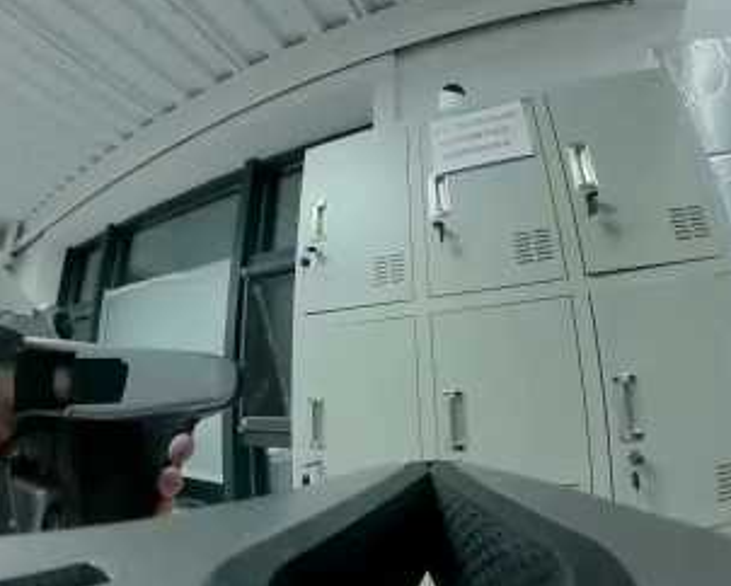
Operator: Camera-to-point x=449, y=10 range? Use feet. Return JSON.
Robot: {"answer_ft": 4.2}
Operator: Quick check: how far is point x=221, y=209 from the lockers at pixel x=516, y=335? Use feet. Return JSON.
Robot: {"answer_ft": 7.5}
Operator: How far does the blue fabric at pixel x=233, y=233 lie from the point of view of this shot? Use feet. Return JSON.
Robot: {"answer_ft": null}
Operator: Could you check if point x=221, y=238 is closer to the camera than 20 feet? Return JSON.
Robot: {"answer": true}
